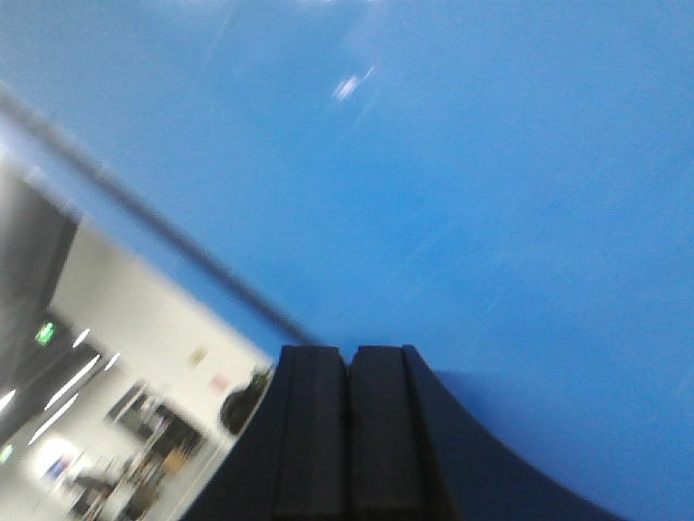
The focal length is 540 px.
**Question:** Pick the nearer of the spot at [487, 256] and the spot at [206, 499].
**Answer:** Of the spot at [487, 256] and the spot at [206, 499], the one in front from the camera's view is the spot at [206, 499].

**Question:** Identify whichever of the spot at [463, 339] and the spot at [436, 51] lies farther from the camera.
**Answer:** Ranking the spot at [463, 339] and the spot at [436, 51] by depth, the farther comes out as the spot at [463, 339].

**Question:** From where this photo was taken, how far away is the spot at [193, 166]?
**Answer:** The spot at [193, 166] appears at a camera distance of 21.7 cm.

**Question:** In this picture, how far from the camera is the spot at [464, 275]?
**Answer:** The spot at [464, 275] appears at a camera distance of 20.4 cm.

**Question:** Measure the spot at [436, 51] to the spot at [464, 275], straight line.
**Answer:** A string stretched from the spot at [436, 51] to the spot at [464, 275] would measure 8.2 cm.

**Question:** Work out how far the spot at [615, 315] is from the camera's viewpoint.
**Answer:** Along the camera's viewing axis, the spot at [615, 315] is 19.4 cm out.

